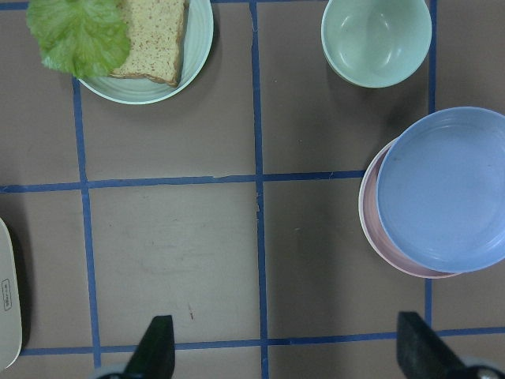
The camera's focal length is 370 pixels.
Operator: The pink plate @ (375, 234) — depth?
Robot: 500 millimeters
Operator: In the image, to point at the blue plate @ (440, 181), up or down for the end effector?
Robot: up
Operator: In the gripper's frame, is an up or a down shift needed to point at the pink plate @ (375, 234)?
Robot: down
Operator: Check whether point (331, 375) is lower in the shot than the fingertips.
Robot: yes
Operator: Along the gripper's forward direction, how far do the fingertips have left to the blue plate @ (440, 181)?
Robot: 321 millimeters
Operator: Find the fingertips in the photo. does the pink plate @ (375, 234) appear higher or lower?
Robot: higher
